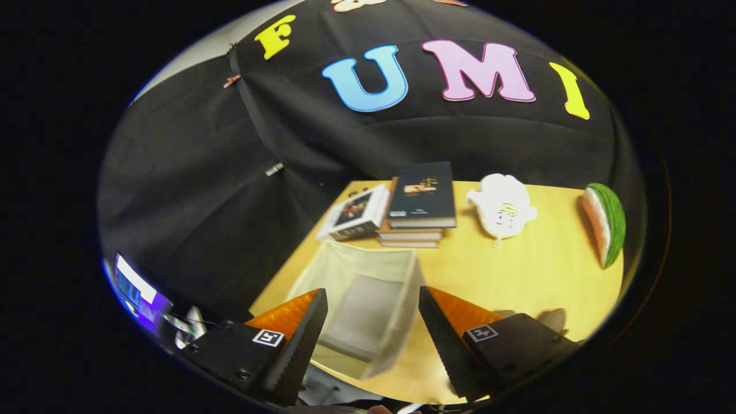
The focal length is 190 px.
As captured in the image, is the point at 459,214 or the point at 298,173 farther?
the point at 298,173

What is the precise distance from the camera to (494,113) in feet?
1.550

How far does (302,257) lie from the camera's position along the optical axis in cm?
61.9

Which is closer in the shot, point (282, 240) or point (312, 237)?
point (312, 237)

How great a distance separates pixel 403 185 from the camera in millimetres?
539

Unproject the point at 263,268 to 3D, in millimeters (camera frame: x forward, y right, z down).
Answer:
(852, -590, 331)

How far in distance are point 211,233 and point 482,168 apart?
1.269m

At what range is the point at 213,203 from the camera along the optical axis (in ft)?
2.182

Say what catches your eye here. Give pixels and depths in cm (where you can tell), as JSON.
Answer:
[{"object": "lit screen", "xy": [135, 287]}, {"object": "watermelon-slice toy", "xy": [606, 221]}, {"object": "white plush toy", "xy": [503, 207], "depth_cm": 37.0}, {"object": "pale translucent storage box", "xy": [368, 299], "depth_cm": 38.2}, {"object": "wooden table", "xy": [535, 270]}, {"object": "white-covered book", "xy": [356, 215], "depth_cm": 53.5}]

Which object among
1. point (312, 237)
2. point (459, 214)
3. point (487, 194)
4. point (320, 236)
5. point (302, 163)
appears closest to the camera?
point (487, 194)

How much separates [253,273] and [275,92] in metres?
1.064

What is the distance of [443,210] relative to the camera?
0.402m

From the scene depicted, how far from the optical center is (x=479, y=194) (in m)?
0.425

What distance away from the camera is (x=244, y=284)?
29.46 inches

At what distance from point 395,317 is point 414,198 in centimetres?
33.9

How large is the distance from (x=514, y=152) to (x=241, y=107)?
4.482 feet

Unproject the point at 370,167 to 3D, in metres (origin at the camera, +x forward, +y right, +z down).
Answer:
(0.847, -0.014, -0.252)

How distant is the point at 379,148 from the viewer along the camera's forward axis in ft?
2.516
